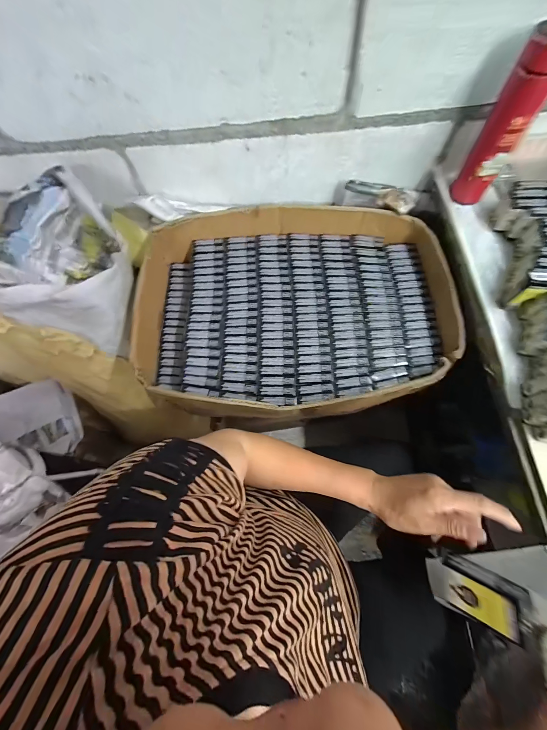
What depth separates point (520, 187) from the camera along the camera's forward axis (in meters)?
0.493

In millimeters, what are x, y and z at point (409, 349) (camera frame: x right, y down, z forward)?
(263, -31, 543)

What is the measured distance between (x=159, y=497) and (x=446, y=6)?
69.3 cm

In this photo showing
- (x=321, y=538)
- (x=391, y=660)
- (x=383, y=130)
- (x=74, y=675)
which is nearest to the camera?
(x=74, y=675)

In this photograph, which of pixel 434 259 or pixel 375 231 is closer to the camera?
pixel 434 259

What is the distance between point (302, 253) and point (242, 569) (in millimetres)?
598

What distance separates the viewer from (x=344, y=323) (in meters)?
0.571

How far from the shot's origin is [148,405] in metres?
0.744

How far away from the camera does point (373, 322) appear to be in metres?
0.570

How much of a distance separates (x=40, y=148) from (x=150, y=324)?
15.41 inches

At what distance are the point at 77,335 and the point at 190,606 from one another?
1.872 feet

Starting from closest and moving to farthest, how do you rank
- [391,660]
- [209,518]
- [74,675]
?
1. [74,675]
2. [209,518]
3. [391,660]

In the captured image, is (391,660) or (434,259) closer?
(434,259)

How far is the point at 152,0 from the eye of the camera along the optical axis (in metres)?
0.367

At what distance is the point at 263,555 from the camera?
0.234 metres

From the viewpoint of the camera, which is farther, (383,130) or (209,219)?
(209,219)

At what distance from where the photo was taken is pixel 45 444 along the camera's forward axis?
0.834 meters

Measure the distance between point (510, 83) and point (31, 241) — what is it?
78.5cm

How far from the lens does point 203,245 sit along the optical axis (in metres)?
0.634

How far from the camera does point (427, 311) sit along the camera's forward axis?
58.7cm

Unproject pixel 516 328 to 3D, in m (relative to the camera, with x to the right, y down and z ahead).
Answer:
(0.394, -0.059, 0.456)

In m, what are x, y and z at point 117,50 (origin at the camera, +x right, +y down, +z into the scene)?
(-0.229, -0.462, 0.414)

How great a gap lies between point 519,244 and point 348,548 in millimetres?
1024
